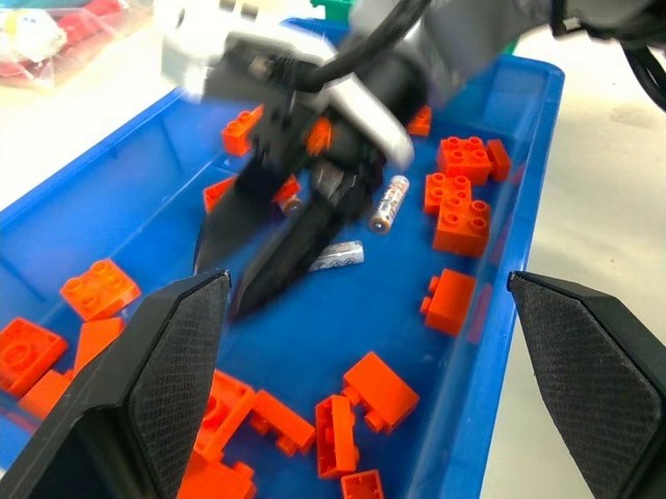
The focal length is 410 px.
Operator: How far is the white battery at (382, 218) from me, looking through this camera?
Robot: 0.245 m
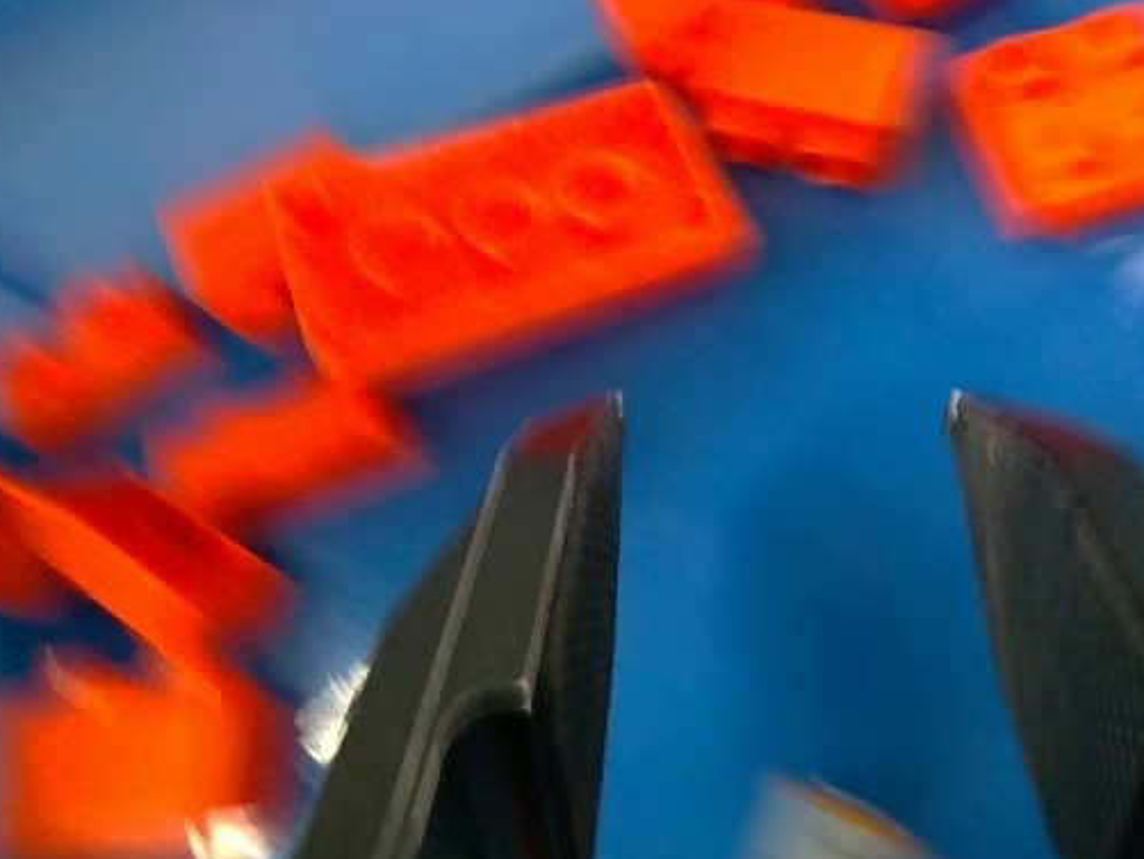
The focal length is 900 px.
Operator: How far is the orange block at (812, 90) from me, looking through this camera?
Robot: 0.140 m
